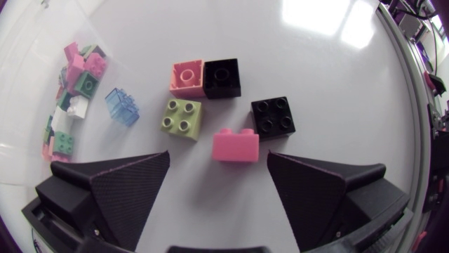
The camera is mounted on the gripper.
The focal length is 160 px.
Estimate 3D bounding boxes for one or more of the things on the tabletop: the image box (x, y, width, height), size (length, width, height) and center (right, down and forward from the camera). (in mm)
- translucent blue toy brick: [105, 88, 35, 38], [33, 25, 30], [-110, -19, 149] mm
- black toy brick: [203, 58, 38, 41], [34, 32, 23], [-1, -42, 145] mm

